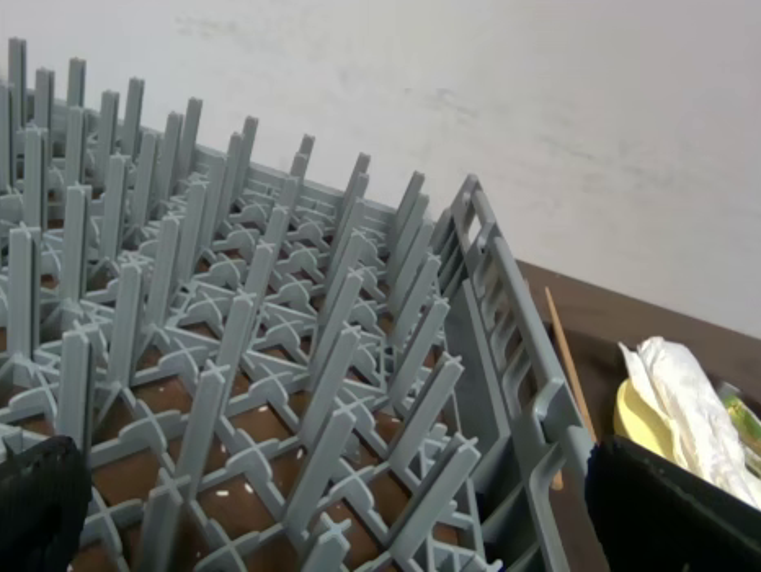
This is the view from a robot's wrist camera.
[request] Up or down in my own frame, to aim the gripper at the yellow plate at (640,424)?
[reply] Down.
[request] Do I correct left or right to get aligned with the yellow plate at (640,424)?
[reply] Right.
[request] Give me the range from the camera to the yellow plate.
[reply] 40.5 cm.
